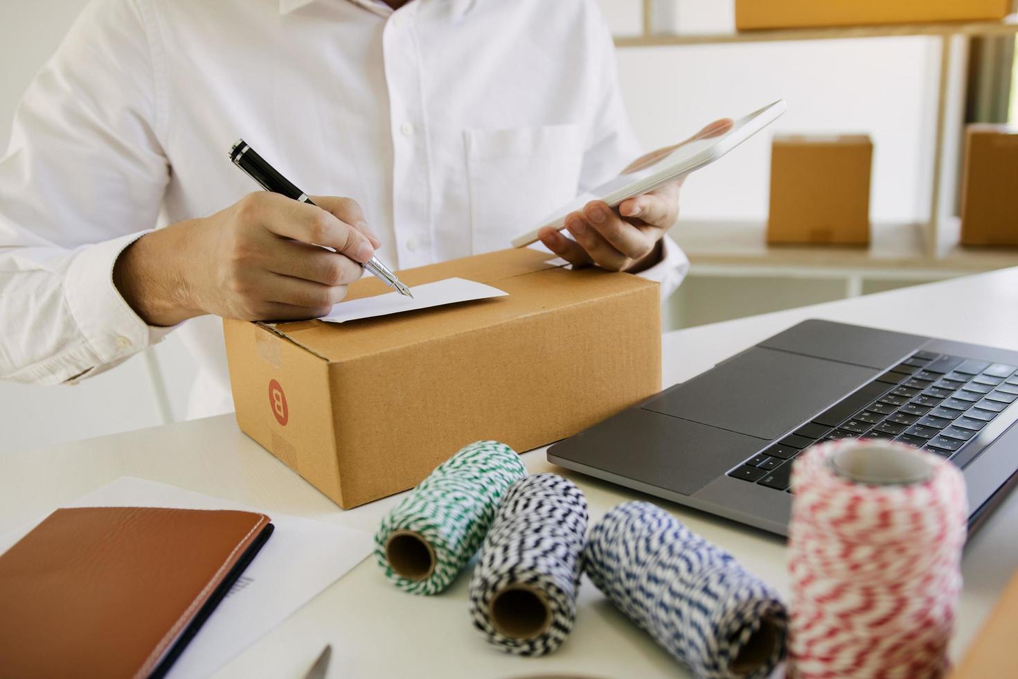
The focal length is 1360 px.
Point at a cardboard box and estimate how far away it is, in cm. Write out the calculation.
Position in the image: (447, 372)
Edge pixels: (239, 418), (658, 325)
Span in the image = √((658 - 239)² + (418 - 325)²) = 429 px
Physical span ≈ 24.5 cm
Distance = focal length × physical span / span in the image = 1360 × 24.5 / 429 = 77.7 cm
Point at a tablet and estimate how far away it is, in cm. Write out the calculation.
Position in the image: (663, 168)
Edge pixels: (512, 241), (785, 107)
Span in the image = √((785 - 512)² + (241 - 107)²) = 304 px
Physical span ≈ 19.0 cm
Distance = focal length × physical span / span in the image = 1360 × 19.0 / 304 = 85.0 cm
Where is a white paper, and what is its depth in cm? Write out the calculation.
Position in the image: (415, 303)
Edge pixels: (320, 319), (505, 292)
Span in the image = √((505 - 320)² + (319 - 292)²) = 187 px
Physical span ≈ 11.2 cm
Distance = focal length × physical span / span in the image = 1360 × 11.2 / 187 = 81.5 cm
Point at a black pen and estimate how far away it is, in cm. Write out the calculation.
Position in the image: (293, 192)
Edge pixels: (234, 145), (411, 296)
Span in the image = √((411 - 234)² + (296 - 145)²) = 233 px
Physical span ≈ 13.9 cm
Distance = focal length × physical span / span in the image = 1360 × 13.9 / 233 = 81.1 cm
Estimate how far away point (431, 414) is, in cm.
75.7
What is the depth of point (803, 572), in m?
0.542
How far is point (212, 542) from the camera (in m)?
0.685
